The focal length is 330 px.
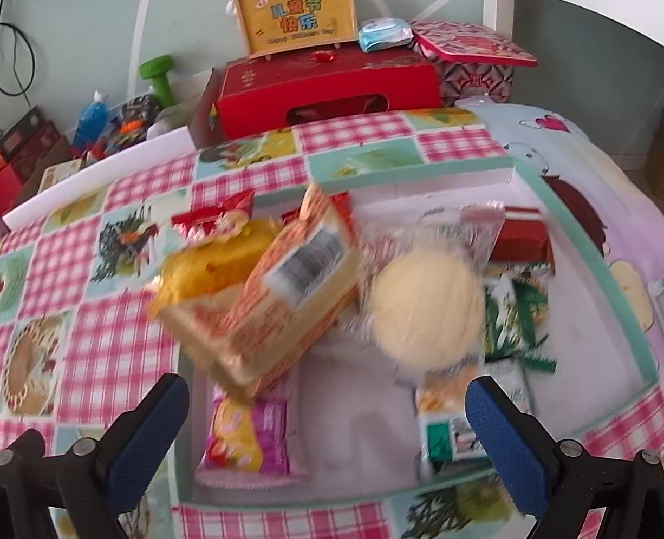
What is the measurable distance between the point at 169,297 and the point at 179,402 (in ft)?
0.32

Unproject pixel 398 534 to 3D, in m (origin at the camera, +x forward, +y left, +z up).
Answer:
(0.134, -0.037, -0.141)

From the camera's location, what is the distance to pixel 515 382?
0.14 metres

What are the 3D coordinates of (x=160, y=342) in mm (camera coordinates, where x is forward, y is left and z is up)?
(226, 131, -55)

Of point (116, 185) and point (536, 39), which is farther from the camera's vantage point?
point (536, 39)

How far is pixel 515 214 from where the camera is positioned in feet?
0.72

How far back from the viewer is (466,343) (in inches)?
5.58

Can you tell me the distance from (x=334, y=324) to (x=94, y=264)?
0.28 m

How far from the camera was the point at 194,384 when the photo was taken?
0.20 m

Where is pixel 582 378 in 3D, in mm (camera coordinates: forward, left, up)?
(161, -162, -68)

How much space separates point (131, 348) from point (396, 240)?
214mm

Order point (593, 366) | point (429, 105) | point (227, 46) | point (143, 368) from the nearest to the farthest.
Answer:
point (593, 366) < point (143, 368) < point (429, 105) < point (227, 46)

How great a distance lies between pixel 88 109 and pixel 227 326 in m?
0.67

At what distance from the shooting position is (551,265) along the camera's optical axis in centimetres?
20.2

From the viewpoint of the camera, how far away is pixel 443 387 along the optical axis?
151 millimetres

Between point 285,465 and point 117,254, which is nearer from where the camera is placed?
point 285,465

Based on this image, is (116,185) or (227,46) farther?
(227,46)

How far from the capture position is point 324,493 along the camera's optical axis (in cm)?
15.2

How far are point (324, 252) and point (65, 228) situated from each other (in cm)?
37.8

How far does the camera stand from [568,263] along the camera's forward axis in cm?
21.4

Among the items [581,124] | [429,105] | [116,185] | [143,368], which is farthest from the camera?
[581,124]

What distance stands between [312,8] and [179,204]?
1.379ft

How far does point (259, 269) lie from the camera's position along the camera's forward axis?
139 millimetres
